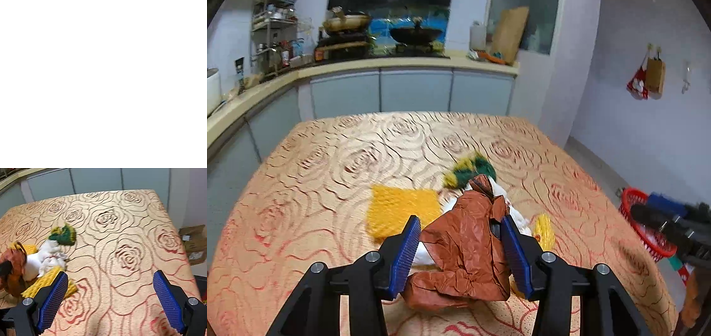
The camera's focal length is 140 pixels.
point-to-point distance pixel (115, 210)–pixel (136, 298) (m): 0.26
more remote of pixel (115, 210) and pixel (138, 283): pixel (115, 210)
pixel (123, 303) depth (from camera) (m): 0.20
